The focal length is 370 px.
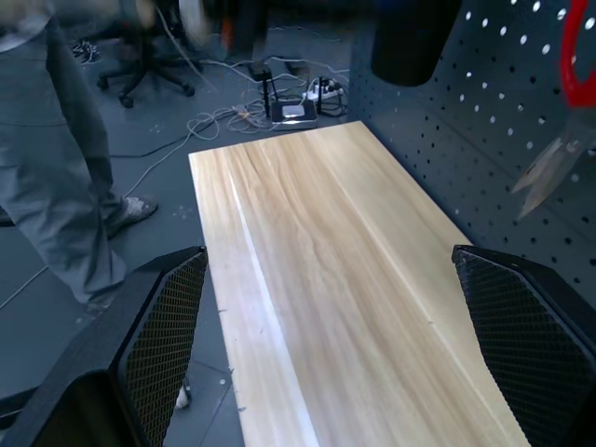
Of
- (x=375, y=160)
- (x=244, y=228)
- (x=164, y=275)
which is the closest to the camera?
(x=164, y=275)

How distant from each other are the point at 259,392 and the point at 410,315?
16.3 cm

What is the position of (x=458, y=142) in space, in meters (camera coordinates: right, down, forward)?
(0.190, -0.091, 0.418)

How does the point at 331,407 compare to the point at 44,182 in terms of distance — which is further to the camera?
the point at 44,182

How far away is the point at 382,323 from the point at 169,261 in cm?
31.3

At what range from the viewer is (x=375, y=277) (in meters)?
0.401

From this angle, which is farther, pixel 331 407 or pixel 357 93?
pixel 357 93

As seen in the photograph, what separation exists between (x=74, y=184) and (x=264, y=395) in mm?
807

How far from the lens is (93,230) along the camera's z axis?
3.164 ft

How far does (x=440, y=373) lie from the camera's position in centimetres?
32.2

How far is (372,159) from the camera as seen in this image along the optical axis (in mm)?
562

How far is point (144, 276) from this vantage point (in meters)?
0.076

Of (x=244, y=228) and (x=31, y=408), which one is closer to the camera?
(x=31, y=408)

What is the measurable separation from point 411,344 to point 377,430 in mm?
86

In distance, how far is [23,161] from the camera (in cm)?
81.1

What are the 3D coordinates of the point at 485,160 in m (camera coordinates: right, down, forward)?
(0.202, -0.065, 0.382)

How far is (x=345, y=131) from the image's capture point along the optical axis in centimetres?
62.0

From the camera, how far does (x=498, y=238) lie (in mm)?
392

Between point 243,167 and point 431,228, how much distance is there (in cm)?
27.9

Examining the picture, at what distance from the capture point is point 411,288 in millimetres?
389

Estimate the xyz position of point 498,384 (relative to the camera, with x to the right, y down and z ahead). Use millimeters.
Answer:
(47, 37, 82)

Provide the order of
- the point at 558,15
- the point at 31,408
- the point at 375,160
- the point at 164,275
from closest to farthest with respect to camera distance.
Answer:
the point at 31,408 < the point at 164,275 < the point at 558,15 < the point at 375,160

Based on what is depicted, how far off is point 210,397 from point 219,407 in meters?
0.036
